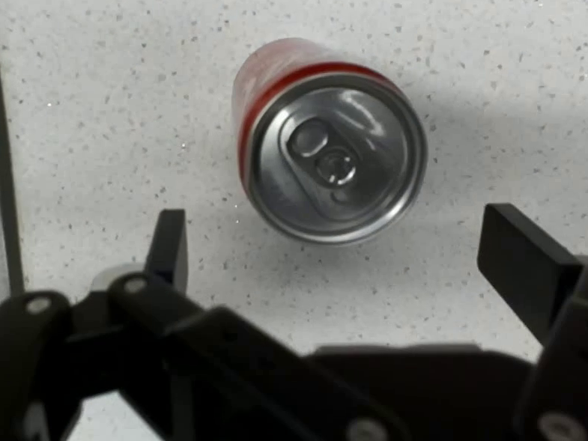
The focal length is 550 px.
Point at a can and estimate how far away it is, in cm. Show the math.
Position in the image: (330, 132)
Edge pixels: (237, 150), (423, 128)
Apparent size = √((423 - 237)² + (150 - 128)²) = 187 px
True size ≈ 5.6 cm
Distance from the camera = focal length · true size / apparent size = 550 · 5.6 / 187 = 16.5 cm
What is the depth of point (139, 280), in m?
0.117
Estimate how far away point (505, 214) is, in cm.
15.0
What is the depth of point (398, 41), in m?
0.266
